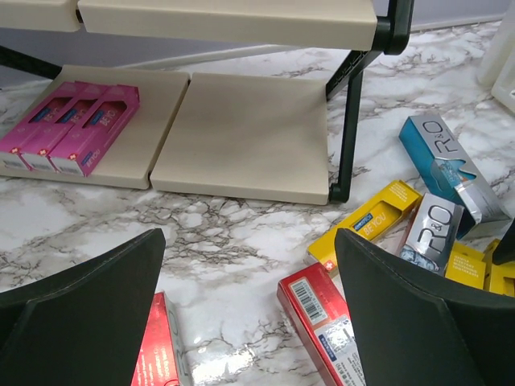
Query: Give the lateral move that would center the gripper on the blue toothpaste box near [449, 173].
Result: Right 9.9in.
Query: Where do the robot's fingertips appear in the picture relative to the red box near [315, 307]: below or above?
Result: Above.
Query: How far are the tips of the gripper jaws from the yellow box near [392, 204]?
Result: Around 11.1in.
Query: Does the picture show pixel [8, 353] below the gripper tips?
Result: Yes.
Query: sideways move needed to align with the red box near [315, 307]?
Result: Right 2.4in.
